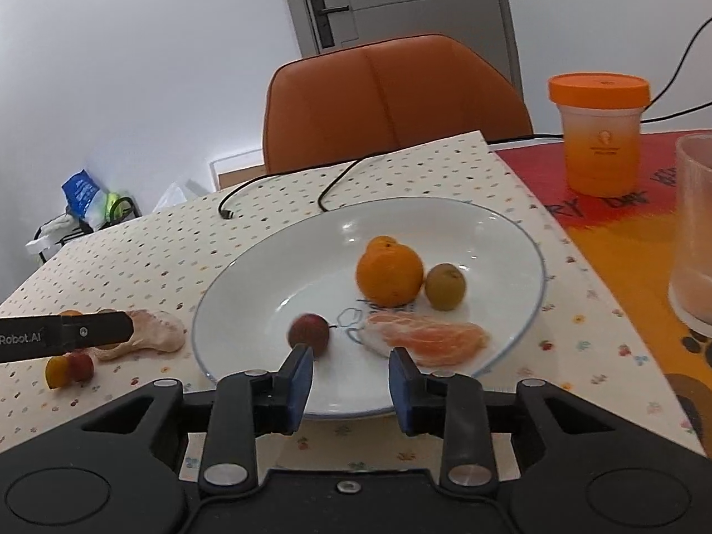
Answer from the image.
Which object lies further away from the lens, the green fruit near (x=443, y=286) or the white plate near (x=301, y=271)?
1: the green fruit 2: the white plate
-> 2
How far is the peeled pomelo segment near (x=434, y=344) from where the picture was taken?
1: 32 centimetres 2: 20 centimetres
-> 2
